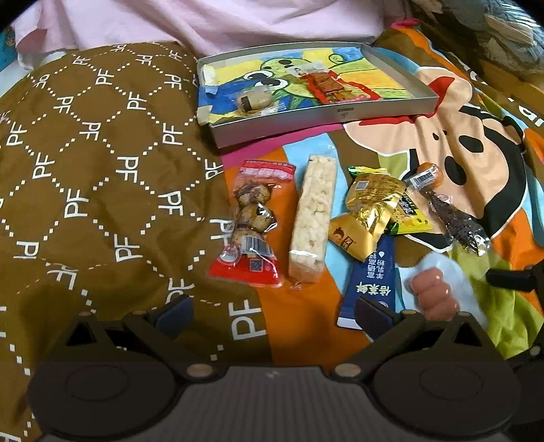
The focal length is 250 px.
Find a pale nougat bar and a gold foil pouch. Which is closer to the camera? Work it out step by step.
Pale nougat bar: pixel (310, 231), depth: about 19.6 cm
Gold foil pouch: pixel (374, 194), depth: about 23.4 cm
Comparison: 19.6 < 23.4
Closer: pale nougat bar
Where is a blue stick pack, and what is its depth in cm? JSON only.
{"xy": [373, 276], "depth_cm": 19.2}
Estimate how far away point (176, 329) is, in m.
0.109
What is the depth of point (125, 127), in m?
0.241
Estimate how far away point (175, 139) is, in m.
0.274
